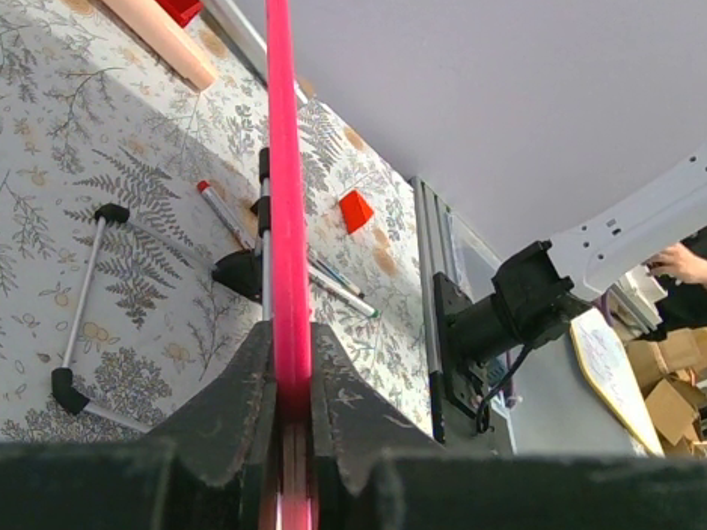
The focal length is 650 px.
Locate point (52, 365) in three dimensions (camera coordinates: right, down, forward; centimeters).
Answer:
(-16.2, 5.4, 33.5)

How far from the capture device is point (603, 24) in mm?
831

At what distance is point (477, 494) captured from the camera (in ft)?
0.111

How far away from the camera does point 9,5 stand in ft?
1.531

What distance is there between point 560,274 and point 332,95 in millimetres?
410

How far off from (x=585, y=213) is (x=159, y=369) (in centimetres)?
79.8

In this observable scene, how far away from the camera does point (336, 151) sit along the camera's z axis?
0.797 meters

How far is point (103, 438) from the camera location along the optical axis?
13.17 inches

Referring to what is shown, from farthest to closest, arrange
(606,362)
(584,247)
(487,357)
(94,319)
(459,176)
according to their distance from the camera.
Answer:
(606,362)
(459,176)
(487,357)
(584,247)
(94,319)

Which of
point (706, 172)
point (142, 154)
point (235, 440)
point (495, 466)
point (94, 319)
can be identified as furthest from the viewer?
point (706, 172)

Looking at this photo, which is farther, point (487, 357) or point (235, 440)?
point (487, 357)

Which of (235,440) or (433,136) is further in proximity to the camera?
(433,136)

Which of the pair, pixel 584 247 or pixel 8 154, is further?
pixel 584 247

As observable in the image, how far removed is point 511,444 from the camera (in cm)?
71.5

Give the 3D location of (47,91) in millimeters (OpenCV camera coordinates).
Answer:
(-222, -126, 449)

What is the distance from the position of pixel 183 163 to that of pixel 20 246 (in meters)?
0.194

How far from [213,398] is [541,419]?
78.9 cm

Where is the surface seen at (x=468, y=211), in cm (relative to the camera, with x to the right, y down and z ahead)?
(17.4, -8.3, 101.9)

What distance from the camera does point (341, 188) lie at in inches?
29.40

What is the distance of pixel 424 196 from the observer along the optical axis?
3.118ft

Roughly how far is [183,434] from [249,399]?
15mm

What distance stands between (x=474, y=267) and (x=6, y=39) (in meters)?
0.672

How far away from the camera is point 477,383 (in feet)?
2.333
